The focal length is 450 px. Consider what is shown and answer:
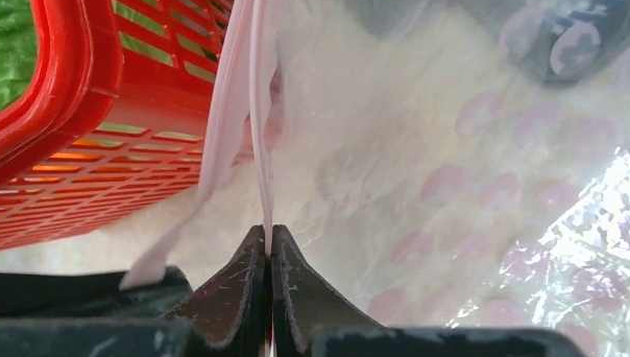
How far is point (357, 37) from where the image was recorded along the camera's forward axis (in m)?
0.345

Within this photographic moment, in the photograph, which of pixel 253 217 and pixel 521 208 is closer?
pixel 521 208

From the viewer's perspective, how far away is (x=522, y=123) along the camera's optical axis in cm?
29.8

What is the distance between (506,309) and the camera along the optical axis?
29.6 cm

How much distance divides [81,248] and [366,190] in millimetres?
310

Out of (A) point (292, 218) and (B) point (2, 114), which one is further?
(A) point (292, 218)

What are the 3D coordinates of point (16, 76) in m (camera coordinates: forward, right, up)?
(0.210, -0.148, 0.050)

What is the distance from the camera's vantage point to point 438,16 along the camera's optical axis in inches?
12.68

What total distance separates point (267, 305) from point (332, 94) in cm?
27.0

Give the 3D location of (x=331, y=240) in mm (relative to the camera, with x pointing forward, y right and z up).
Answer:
(345, 12, -47)

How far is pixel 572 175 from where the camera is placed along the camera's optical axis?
28.5cm

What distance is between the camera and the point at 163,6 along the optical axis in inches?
8.09

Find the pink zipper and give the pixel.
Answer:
[241, 95]

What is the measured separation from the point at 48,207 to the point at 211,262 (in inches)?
5.93

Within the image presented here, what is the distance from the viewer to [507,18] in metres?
0.280

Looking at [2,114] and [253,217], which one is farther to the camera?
[253,217]

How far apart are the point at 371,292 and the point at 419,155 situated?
10.4cm

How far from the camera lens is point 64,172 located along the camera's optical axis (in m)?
0.215
